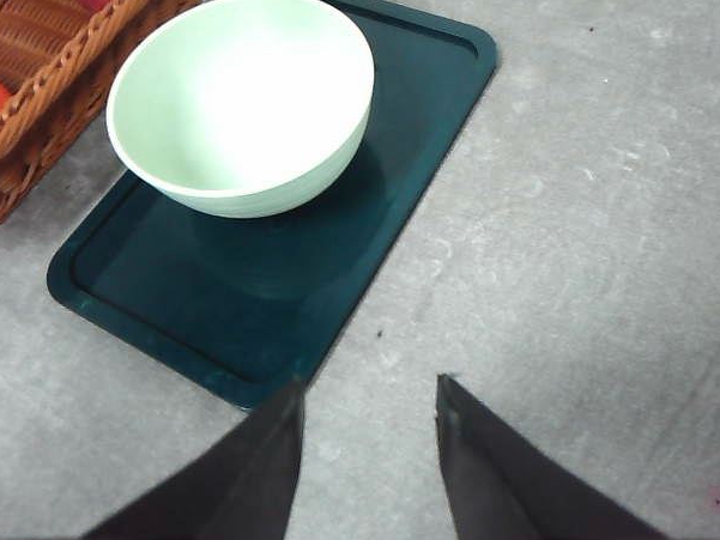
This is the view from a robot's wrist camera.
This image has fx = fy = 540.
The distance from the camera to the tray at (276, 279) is 286 millimetres.
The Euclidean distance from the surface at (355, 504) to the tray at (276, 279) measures 116 millimetres.
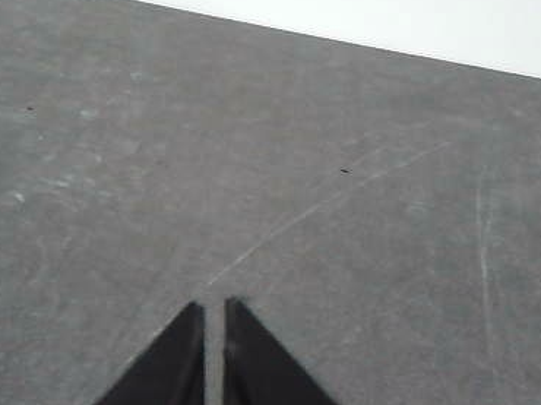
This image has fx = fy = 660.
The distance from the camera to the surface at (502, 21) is 686 millimetres.
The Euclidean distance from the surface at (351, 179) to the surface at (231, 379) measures 364 millimetres.
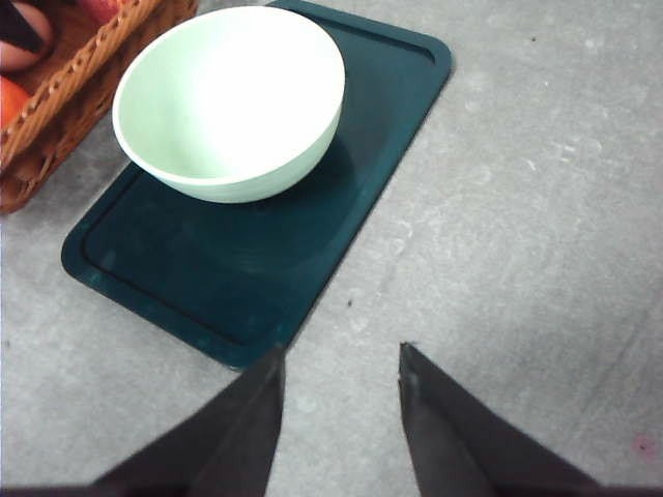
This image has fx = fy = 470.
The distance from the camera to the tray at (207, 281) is 279 millimetres.
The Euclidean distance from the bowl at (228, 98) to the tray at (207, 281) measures 129 millimetres.
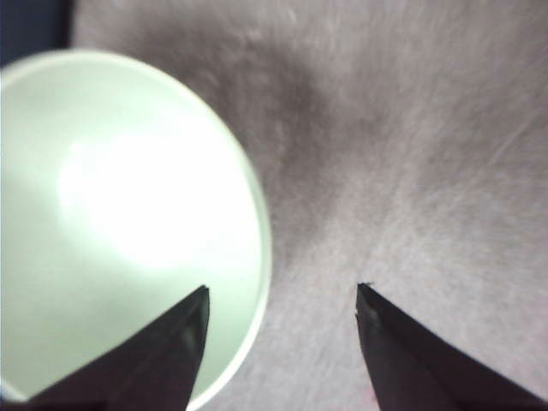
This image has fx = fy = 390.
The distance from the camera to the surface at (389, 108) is 164 millimetres.
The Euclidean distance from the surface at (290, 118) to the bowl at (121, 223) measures 100 millimetres.
